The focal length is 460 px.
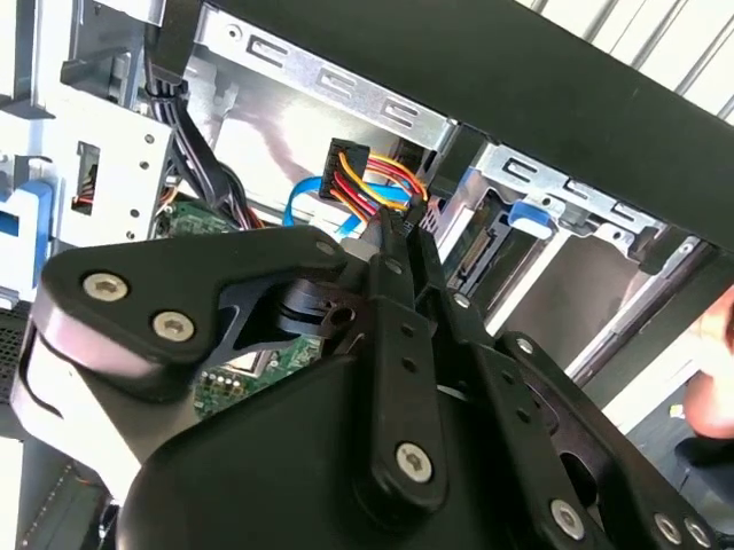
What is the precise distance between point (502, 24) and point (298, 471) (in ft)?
0.422

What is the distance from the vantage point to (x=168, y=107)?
0.175 metres

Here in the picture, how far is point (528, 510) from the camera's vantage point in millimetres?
67

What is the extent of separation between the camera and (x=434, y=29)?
0.130 metres

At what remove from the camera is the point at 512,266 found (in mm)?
197

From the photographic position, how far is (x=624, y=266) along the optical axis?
0.222 meters

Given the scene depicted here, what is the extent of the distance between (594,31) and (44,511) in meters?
0.515

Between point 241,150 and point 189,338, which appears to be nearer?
point 189,338

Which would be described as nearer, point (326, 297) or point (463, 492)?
point (463, 492)

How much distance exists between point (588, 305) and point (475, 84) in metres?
0.154

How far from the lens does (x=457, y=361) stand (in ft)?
0.353

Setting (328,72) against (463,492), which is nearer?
(463,492)

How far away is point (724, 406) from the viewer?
0.475 metres

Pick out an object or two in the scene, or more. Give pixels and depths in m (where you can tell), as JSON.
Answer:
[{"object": "silver drive cage", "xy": [321, 85], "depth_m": 0.140}, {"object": "multicoloured power cable connector", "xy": [349, 172]}, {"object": "green circuit board", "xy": [229, 384], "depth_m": 0.415}, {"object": "blue data cable", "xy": [294, 194]}]

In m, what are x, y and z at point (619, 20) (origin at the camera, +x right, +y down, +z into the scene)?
(0.163, -0.161, 0.288)

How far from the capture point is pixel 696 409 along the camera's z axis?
54.3cm

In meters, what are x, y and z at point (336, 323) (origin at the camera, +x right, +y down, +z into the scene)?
(-0.007, 0.013, 0.117)

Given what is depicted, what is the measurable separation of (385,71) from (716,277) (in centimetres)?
15.1
